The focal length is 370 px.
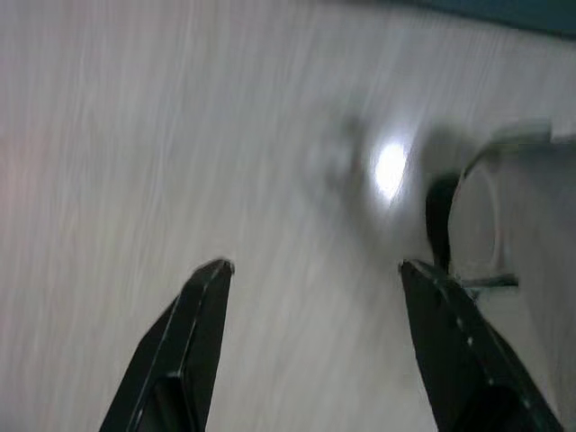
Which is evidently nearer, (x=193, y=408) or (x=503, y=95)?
(x=193, y=408)

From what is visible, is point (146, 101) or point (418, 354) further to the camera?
point (146, 101)

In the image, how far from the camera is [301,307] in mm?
581

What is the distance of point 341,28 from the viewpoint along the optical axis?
519 mm

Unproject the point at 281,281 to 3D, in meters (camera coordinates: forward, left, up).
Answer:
(0.581, 0.015, -0.105)

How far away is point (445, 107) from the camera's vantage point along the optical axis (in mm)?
512

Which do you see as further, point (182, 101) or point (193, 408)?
point (182, 101)

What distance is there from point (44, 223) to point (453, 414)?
75.1 cm

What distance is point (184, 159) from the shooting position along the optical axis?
0.586 meters

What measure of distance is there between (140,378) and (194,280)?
2.8 cm

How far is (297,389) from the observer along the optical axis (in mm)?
602

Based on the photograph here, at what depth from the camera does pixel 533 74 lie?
488mm

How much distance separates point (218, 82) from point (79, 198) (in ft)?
1.045

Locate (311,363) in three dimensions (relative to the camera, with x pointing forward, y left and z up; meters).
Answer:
(0.591, -0.034, -0.239)

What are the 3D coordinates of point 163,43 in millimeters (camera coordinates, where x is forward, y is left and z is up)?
(569, 199, 267)

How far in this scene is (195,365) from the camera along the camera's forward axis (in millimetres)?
75

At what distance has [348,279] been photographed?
0.561 meters

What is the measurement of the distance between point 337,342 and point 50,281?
528 mm

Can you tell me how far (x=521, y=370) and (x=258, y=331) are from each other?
1.850 ft

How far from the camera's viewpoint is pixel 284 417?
0.608 meters
